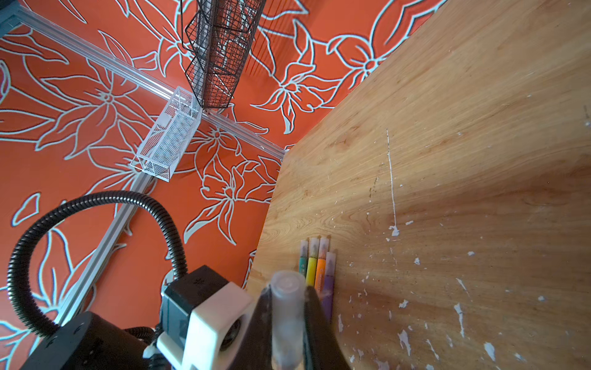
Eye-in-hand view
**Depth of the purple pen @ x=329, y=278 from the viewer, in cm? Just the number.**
32.5

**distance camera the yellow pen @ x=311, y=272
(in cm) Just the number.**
37.1

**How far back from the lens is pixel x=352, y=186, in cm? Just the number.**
37.8

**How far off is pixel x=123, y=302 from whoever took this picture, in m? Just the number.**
0.581

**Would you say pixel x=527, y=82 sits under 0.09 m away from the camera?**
no

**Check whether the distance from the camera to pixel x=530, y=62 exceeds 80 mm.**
yes

